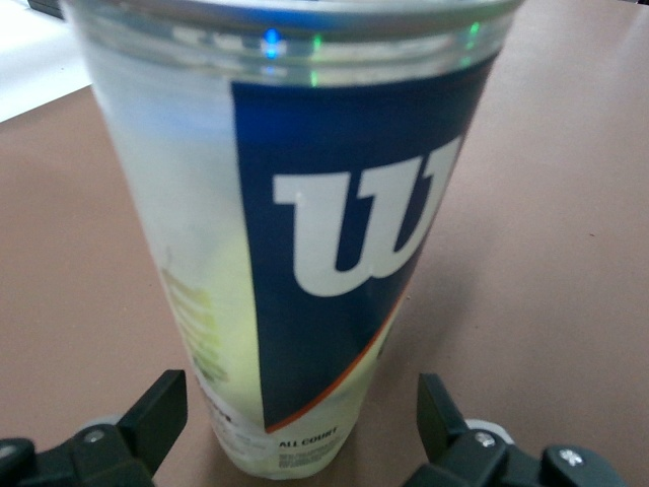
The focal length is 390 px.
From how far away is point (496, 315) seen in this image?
271 mm

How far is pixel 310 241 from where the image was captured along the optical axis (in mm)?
83

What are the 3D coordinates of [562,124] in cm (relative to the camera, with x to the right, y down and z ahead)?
(27.9, -14.7, 46.3)

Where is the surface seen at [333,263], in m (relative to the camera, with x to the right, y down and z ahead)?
(0.001, 0.003, 0.088)

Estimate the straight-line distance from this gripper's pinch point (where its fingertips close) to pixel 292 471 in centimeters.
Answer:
4.1

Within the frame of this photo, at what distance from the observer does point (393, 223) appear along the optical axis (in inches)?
3.49

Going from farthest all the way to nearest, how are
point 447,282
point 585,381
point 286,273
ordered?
point 447,282
point 585,381
point 286,273

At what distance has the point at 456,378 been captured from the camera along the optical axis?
23.7 centimetres

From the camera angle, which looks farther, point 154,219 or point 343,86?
point 154,219

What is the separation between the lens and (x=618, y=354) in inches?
10.00

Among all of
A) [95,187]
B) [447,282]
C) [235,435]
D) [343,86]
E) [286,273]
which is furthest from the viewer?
[95,187]

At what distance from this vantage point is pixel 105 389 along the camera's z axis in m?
0.221

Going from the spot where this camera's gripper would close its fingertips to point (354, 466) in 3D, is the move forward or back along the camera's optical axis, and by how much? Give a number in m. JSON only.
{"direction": "forward", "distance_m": 0.037}

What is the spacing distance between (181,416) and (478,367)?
17.7cm

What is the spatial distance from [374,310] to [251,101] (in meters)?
0.065

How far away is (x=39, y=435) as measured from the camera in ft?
0.664

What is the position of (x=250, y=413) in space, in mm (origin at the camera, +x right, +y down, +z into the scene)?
(-26, 56, 132)

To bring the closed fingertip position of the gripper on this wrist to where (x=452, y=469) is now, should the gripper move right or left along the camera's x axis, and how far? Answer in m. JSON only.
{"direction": "right", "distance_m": 0.039}

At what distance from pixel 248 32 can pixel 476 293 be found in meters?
0.261

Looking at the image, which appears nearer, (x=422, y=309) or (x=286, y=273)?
(x=286, y=273)

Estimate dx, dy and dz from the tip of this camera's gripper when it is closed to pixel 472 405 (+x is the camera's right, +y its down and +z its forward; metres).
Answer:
(0.094, 0.029, 0.062)

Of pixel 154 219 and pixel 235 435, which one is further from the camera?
pixel 235 435

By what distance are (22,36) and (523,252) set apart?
715 millimetres

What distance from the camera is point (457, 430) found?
114mm

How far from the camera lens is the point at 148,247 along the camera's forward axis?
297mm

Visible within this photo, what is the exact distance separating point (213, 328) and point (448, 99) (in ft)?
0.259
